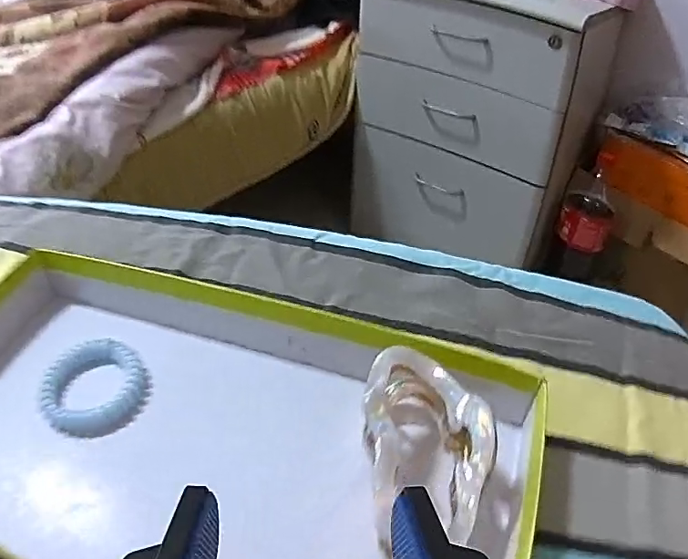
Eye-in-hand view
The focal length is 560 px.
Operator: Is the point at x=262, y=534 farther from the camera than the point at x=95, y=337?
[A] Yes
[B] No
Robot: B
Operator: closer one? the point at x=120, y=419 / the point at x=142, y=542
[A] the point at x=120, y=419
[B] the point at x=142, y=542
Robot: B
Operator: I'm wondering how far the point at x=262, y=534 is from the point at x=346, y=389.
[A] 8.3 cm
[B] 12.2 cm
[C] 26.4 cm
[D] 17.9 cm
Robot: A
